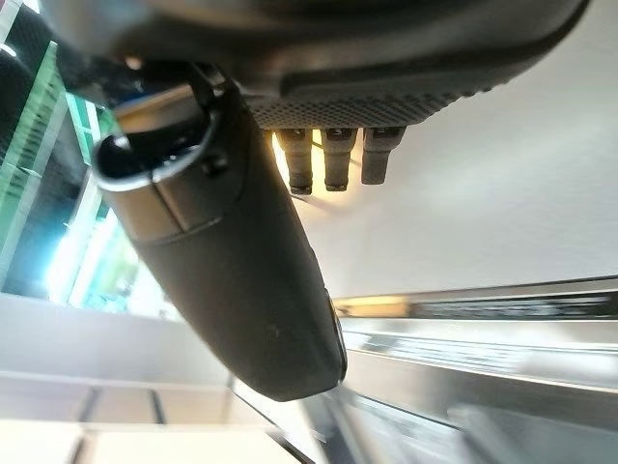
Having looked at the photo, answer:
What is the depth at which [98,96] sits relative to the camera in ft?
0.165

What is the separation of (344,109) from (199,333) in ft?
0.217

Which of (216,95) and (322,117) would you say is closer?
(216,95)

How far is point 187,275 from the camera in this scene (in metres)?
0.062

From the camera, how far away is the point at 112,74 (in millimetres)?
48

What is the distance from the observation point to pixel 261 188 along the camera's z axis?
0.198ft

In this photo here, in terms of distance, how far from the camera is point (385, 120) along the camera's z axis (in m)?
0.075

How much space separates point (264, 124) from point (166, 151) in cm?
3.3

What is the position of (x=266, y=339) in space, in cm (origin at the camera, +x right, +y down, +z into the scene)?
(-1.1, 2.6, 7.6)

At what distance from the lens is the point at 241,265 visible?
6.3cm

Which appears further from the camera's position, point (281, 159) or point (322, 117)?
point (281, 159)

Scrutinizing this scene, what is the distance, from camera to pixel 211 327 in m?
0.072

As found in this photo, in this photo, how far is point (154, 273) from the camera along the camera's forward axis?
6.6 cm

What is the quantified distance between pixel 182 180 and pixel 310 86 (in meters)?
0.029

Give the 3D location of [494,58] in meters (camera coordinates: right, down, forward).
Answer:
(0.031, -0.030, 0.049)

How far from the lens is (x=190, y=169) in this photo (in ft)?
0.168

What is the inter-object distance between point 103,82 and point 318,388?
9.5 cm

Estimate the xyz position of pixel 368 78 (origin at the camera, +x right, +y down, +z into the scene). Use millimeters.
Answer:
(11, -29, 53)

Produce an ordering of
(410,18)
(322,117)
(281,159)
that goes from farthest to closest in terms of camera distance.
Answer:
(281,159) > (322,117) > (410,18)

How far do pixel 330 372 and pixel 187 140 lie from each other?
0.079 meters

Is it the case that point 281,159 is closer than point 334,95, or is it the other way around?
point 334,95

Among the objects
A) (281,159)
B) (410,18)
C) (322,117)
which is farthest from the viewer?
(281,159)

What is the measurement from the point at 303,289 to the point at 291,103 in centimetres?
4.4
